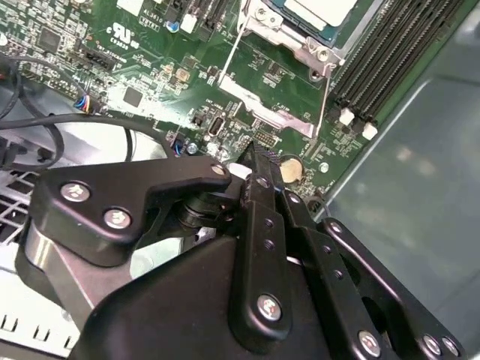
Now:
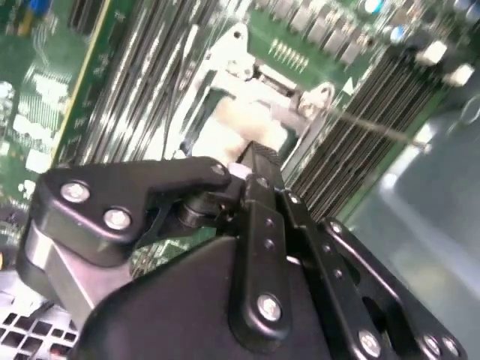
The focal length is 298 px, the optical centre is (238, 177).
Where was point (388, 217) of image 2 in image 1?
[471, 54]
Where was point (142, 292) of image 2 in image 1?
on the gripper
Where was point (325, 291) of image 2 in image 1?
on the gripper
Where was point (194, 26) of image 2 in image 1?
out of view
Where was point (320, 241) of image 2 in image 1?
on the gripper
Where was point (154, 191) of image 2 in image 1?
on the gripper
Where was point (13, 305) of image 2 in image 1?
hidden
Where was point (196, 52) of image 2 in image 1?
out of view
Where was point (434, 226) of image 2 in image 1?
out of view
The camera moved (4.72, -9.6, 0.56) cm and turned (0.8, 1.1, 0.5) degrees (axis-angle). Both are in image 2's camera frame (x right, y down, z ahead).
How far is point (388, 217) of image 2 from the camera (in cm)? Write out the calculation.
Same point in image 1: (471, 54)
Lens distortion: small
Corrected for the turn = (471, 54) rotated by (-0.8, -1.1, -0.5) degrees = (460, 59)
Shift in y = 59 - 217 = -158 px
Pixels from centre = 59 - 177 = -118 px
Depth = (focal length * move down - pixels from centre * move ahead) / shift = (298 * (-9.6) - (-118) * 0.56) / (-158) = (-2860.8 - (-66.08)) / (-158) = -2794.72 / (-158) = 17.7 cm
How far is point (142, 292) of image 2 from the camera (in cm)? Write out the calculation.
Same point in image 1: it moves with the camera, so can't triangulate
Depth ~ 6.1 cm
